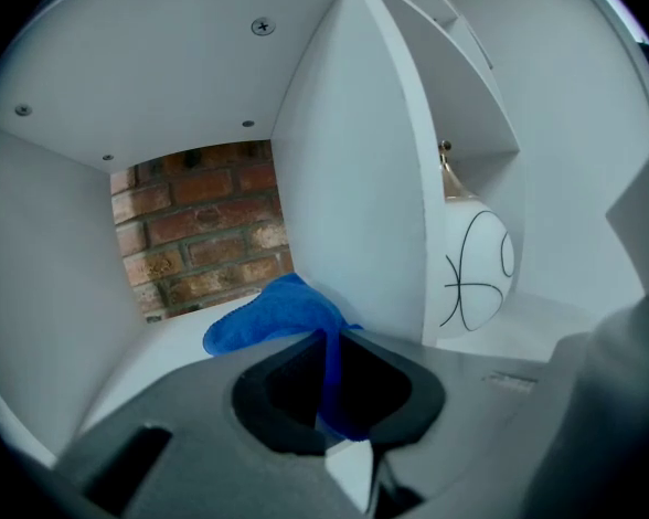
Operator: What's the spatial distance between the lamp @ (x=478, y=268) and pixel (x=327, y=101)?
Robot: Around 139 mm, point to point.
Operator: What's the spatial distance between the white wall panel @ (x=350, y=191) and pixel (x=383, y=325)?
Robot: Around 84 mm, point to point.
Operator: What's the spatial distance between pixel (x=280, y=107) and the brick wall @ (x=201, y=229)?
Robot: Around 243 mm, point to point.
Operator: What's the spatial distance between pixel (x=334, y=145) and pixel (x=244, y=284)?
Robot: Around 309 mm, point to point.
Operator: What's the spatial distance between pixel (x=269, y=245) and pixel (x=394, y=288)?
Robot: Around 292 mm, point to point.
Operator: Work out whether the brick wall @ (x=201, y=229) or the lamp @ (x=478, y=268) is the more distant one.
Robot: Farther: the brick wall
